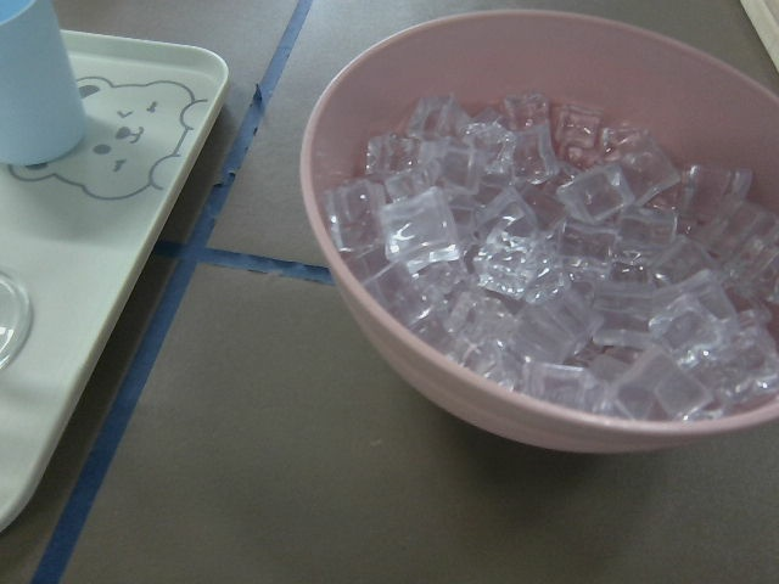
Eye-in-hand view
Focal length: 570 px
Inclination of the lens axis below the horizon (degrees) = 55
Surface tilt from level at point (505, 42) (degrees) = 73
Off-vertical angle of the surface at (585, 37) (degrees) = 20
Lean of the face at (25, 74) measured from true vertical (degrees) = 5
